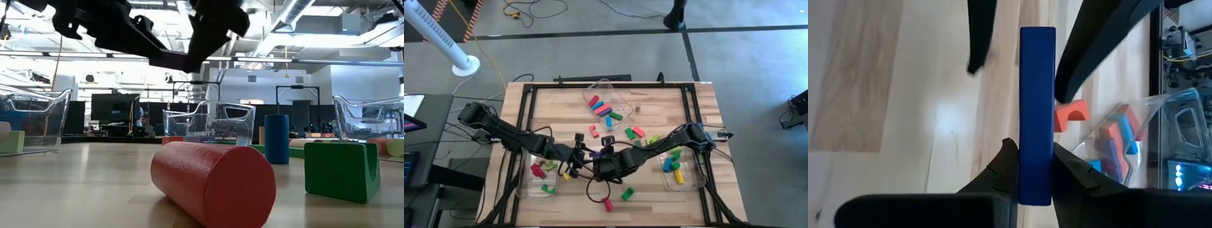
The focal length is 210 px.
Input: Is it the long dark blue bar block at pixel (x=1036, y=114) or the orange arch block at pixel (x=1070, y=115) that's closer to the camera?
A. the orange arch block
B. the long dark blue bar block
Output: B. the long dark blue bar block
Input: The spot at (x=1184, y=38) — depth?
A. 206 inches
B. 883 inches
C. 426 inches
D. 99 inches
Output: D. 99 inches
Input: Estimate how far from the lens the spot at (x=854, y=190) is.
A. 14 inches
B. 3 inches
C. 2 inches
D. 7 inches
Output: D. 7 inches
